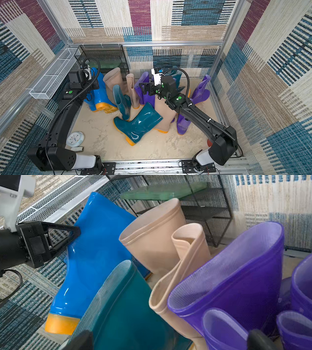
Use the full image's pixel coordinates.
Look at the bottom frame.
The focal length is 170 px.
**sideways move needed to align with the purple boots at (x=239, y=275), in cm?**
8.0 cm right

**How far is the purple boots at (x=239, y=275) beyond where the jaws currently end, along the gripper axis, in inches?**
4.0 in

